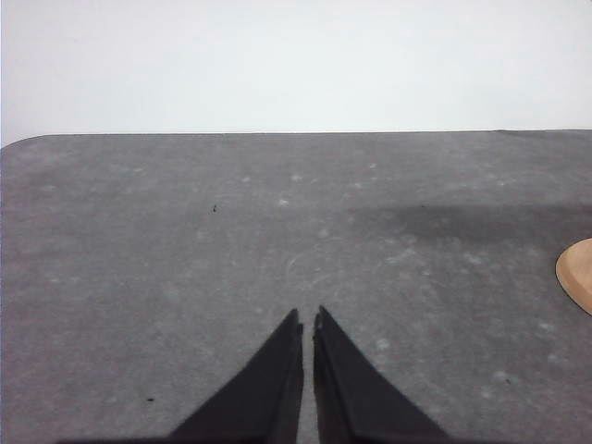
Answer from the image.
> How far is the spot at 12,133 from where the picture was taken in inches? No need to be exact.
28 inches, roughly.
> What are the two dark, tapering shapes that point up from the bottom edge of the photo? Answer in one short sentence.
They are the fingers of the gripper that the camera is mounted on.
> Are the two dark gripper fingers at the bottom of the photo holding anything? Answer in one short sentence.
No, the gripper fingers are empty.
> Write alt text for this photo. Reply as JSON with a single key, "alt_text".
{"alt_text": "A robot gripper's view over a mostly bare, speckled dark grey surface, with a light brown rounded object partly in view at the right edge and a plain white background."}
